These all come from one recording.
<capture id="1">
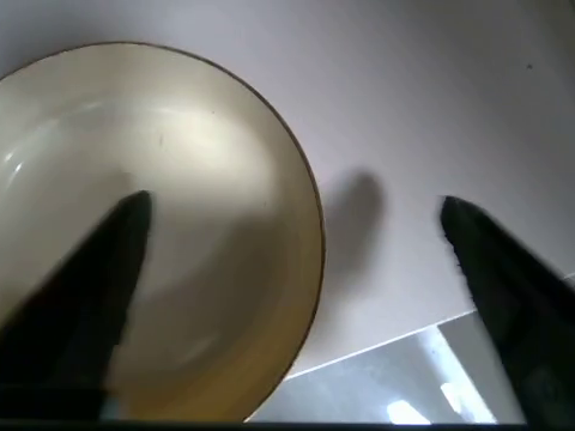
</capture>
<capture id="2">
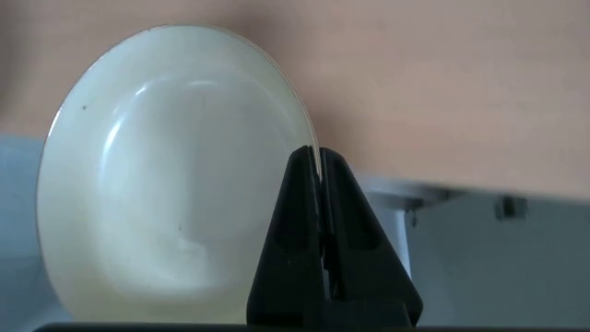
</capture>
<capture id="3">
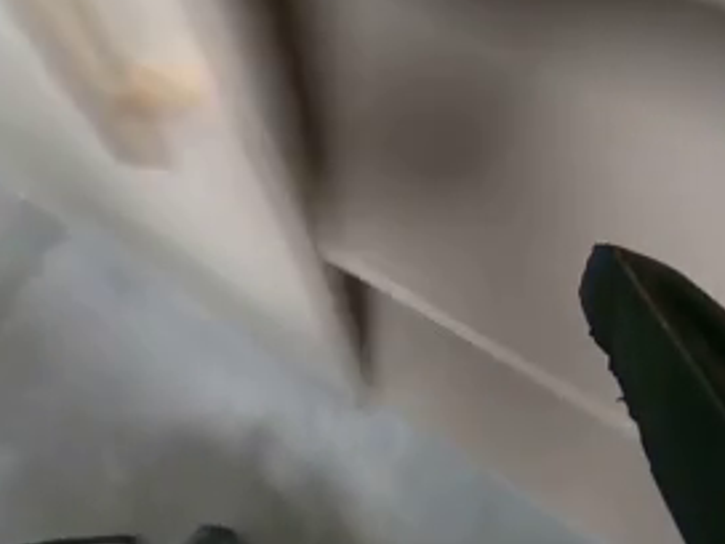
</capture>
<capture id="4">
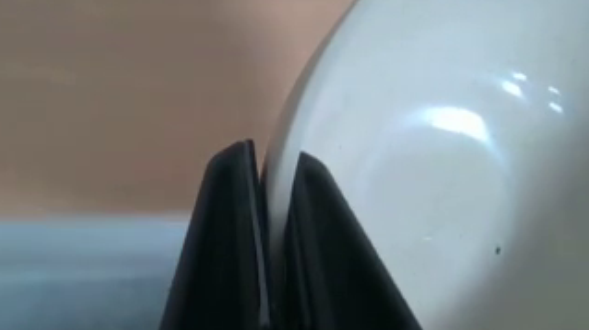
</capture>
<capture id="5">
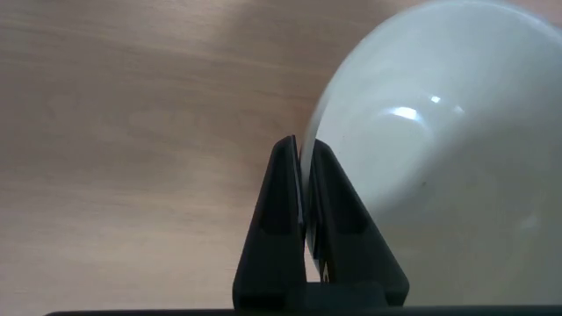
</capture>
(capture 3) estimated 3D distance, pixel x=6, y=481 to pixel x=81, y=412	12 cm
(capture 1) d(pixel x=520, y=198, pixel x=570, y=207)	2 cm
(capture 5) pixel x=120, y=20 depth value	16 cm
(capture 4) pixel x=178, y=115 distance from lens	28 cm
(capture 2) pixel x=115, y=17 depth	28 cm
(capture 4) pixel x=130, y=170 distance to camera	27 cm
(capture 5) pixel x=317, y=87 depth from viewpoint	18 cm
